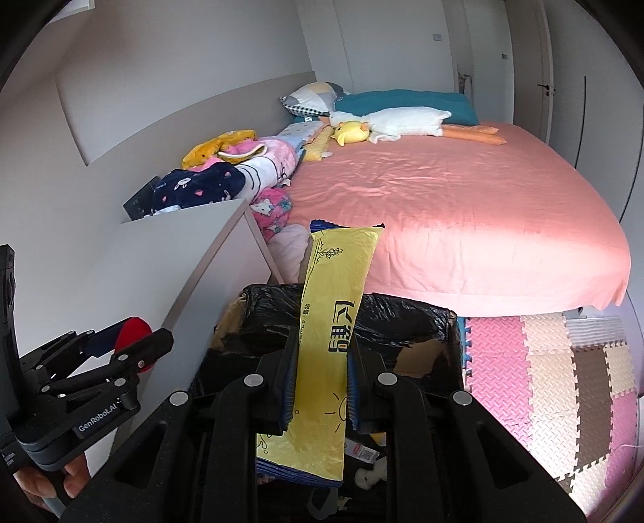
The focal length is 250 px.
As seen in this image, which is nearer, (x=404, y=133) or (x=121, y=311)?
(x=121, y=311)

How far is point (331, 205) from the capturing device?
0.834m

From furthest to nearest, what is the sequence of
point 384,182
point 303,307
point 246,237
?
point 384,182 > point 246,237 > point 303,307

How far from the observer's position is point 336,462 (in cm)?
8.2

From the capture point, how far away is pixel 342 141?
124.1 cm

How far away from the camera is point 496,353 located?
0.776 m

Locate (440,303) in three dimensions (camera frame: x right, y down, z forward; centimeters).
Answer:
(43.9, 11.7, 85.1)

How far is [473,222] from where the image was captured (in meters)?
0.667

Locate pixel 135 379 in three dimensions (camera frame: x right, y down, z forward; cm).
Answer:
(-10.6, 6.1, 9.9)

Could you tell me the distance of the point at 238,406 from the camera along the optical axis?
0.061 metres

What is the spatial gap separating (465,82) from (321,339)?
4188 millimetres

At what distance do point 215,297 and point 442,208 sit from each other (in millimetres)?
720

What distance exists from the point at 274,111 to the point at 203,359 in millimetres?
1596

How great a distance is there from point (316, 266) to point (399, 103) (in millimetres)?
1694

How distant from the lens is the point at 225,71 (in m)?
0.866

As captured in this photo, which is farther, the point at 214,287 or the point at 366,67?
the point at 366,67

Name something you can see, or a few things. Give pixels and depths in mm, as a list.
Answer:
- heart (131, 334): 145 mm
- bin (403, 314): 291 mm
- long yellow snack wrapper (330, 334): 107 mm
- pink sheet (463, 209): 708 mm

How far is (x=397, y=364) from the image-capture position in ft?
1.322
